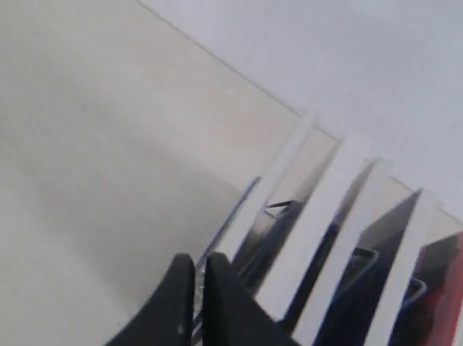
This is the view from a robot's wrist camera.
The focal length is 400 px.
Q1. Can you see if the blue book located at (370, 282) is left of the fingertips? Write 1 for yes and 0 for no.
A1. 0

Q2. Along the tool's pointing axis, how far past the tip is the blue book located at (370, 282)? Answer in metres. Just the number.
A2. 0.120

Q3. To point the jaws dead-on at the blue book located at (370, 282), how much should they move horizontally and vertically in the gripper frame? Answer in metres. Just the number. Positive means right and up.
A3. [0.112, -0.085]

